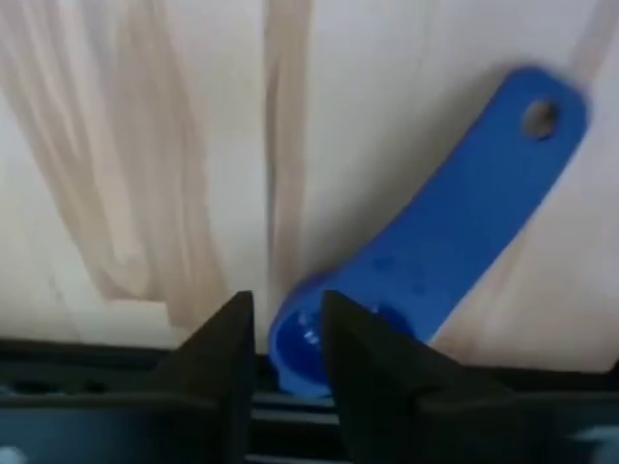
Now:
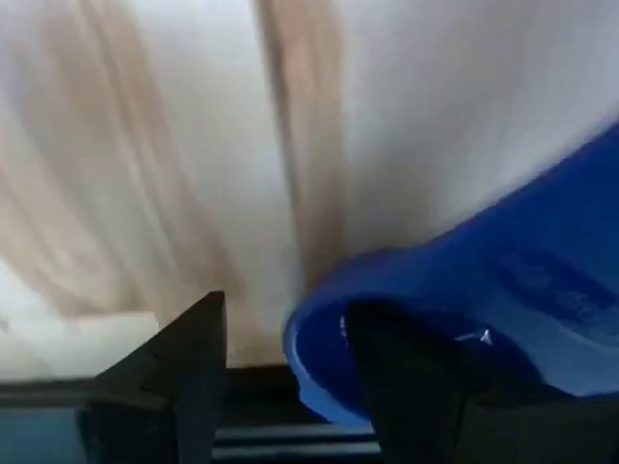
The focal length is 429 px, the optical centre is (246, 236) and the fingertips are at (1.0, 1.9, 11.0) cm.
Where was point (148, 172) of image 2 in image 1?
[188, 206]
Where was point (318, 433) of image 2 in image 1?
[279, 401]
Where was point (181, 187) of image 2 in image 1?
[204, 225]
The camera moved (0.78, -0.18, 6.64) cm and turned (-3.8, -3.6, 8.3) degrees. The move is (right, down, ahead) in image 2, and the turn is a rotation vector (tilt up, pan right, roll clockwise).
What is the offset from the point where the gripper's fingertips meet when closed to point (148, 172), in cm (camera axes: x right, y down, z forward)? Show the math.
Same point in image 1: (188, 206)
Lens distortion: small
With the camera's turn undone = (188, 206) rotated by (3.8, 3.6, -8.3) degrees = (209, 184)
Shift in x = 209 - 148 = 61 px
Pixels from centre = 209 - 246 = -37 px
Depth = (focal length * move right - pixels from centre * move ahead) / shift = (429 * 0.78 - (-37) * 6.64) / 61 = (334.62 - (-245.68)) / 61 = 580.3 / 61 = 9.5 cm
Right of the camera = (x - centre x) * depth / focal length = (148 - 246) * 9.5 / 429 = -2.2 cm
Down from the camera = (y - centre y) * depth / focal length = (172 - 236) * 9.5 / 429 = -1.4 cm
Offset = (right, down, depth) - fingertips = (-2.2, -1.4, 9.5) - (1.0, 1.9, 11.0) = (-3.2, -3.3, -1.5) cm
Would the fingertips close on that exact spot? no
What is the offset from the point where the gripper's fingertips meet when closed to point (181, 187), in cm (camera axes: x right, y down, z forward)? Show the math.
Same point in image 1: (204, 225)
Lens distortion: small
With the camera's turn undone = (204, 225) rotated by (3.8, 3.6, -8.3) degrees = (228, 201)
Shift in x = 228 - 181 = 47 px
Pixels from centre = 228 - 246 = -18 px
Depth = (focal length * move right - pixels from centre * move ahead) / shift = (429 * 0.78 - (-18) * 6.64) / 47 = (334.62 - (-119.52)) / 47 = 454.14 / 47 = 9.7 cm
Right of the camera = (x - centre x) * depth / focal length = (181 - 246) * 9.7 / 429 = -1.5 cm
Down from the camera = (y - centre y) * depth / focal length = (187 - 236) * 9.7 / 429 = -1.1 cm
Offset = (right, down, depth) - fingertips = (-1.5, -1.1, 9.7) - (1.0, 1.9, 11.0) = (-2.5, -3.0, -1.3) cm
Would the fingertips close on that exact spot? no
